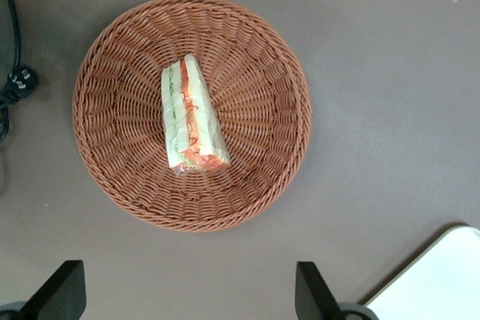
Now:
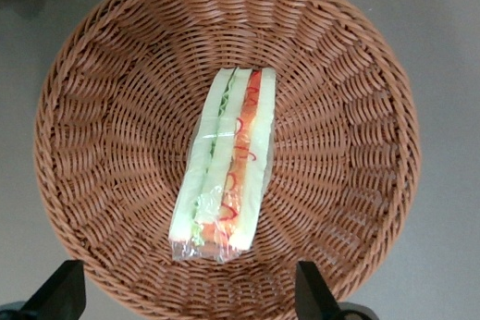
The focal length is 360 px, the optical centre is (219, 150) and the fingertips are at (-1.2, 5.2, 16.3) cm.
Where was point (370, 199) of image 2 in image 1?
[288, 128]
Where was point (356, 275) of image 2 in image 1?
[285, 175]
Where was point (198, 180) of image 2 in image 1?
[172, 133]
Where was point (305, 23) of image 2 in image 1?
[227, 26]
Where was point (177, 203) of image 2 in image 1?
[166, 151]
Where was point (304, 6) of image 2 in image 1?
[223, 16]
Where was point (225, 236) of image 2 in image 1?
[196, 153]
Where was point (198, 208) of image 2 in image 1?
[177, 146]
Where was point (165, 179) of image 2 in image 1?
[156, 141]
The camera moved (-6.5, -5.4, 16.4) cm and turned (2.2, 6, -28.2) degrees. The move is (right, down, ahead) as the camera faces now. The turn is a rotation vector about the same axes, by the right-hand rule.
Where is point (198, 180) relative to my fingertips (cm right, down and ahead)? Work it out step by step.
Same point in image 1: (172, 133)
Lens distortion: small
Corrected for the turn = (172, 133) rotated by (-2.2, -6, 28.2) degrees = (145, 116)
Parallax in y = 116 − 180 = -64 px
Pixels from centre = 116 − 150 = -34 px
Depth = (focal length × move down − pixels from centre × move ahead) ÷ parallax = (360 × (-5.4) − (-34) × 16.4) ÷ (-64) = (-1944 − (-557.6)) ÷ (-64) = -1386.4 ÷ (-64) = 21.7 cm
Right of the camera = (x − centre x) × depth ÷ focal length = (198 − 219) × 21.7 ÷ 360 = -1.3 cm
Down from the camera = (y − centre y) × depth ÷ focal length = (180 − 150) × 21.7 ÷ 360 = 1.8 cm
From the fingertips = (right, down, depth) − fingertips = (-1.3, 1.8, 21.7) − (-1.2, 5.2, 16.3) = (-0.1, -3.4, 5.4) cm
Would closing now pinch that exact spot? no
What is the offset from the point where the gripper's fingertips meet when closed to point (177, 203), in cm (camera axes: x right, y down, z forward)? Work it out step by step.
Same point in image 1: (166, 151)
Lens distortion: small
Corrected for the turn = (166, 151) rotated by (-2.2, -6, 28.2) degrees = (131, 130)
Parallax in y = 130 − 203 = -73 px
Pixels from centre = 130 − 150 = -20 px
Depth = (focal length × move down − pixels from centre × move ahead) ÷ parallax = (360 × (-5.4) − (-20) × 16.4) ÷ (-73) = (-1944 − (-328)) ÷ (-73) = -1616 ÷ (-73) = 22.1 cm
Right of the camera = (x − centre x) × depth ÷ focal length = (177 − 219) × 22.1 ÷ 360 = -2.6 cm
Down from the camera = (y − centre y) × depth ÷ focal length = (203 − 150) × 22.1 ÷ 360 = 3.3 cm
From the fingertips = (right, down, depth) − fingertips = (-2.6, 3.3, 22.1) − (-1.2, 5.2, 16.3) = (-1.4, -1.9, 5.8) cm
Would closing now pinch that exact spot? no
